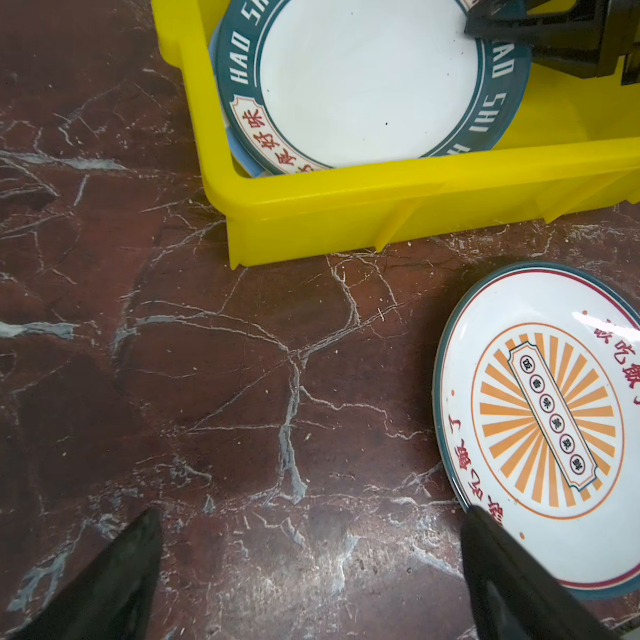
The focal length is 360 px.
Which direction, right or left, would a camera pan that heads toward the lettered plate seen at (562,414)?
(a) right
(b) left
a
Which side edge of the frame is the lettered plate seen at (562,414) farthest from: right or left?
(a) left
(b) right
a
